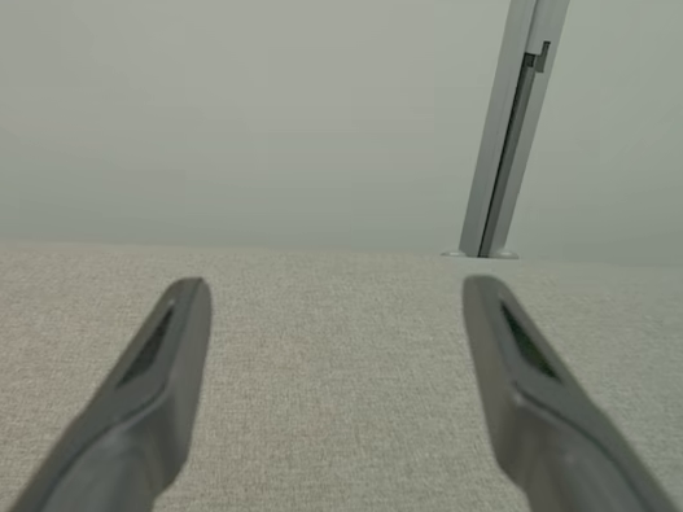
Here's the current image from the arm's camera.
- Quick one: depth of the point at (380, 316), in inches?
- 15.1 inches
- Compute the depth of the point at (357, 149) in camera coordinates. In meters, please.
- 0.722 meters
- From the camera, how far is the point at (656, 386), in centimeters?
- 33.9 centimeters
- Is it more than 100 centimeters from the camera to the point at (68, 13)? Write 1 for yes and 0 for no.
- 0
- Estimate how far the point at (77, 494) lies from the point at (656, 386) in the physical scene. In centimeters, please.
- 34.0 centimeters
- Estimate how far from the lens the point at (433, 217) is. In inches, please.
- 30.4 inches
